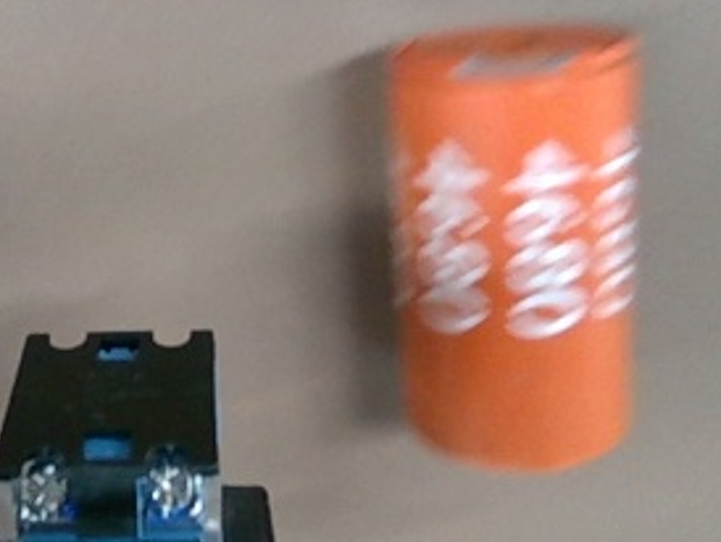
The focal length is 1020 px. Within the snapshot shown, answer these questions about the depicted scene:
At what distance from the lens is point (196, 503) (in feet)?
0.448

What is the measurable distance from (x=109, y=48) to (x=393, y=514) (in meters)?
0.129

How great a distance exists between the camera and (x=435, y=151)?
190mm

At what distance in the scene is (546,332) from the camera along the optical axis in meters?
0.199

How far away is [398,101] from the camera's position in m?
0.196

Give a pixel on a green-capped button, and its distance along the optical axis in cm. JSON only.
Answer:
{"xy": [111, 498], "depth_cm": 13.4}

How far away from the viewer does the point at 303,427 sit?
24.0 centimetres

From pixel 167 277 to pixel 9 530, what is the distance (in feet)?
0.302

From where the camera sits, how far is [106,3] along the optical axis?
7.74 inches

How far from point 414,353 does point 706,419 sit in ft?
0.296

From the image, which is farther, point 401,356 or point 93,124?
point 401,356

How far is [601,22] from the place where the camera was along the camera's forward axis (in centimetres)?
22.5

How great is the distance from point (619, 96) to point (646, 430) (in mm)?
100

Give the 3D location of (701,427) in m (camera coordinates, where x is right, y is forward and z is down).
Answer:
(0.080, 0.265, 0.036)

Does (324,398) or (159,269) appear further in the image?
(324,398)

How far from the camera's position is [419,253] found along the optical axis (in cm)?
20.2

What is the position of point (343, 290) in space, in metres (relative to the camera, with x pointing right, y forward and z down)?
(-0.004, 0.231, 0.004)

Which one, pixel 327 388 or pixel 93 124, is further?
pixel 327 388
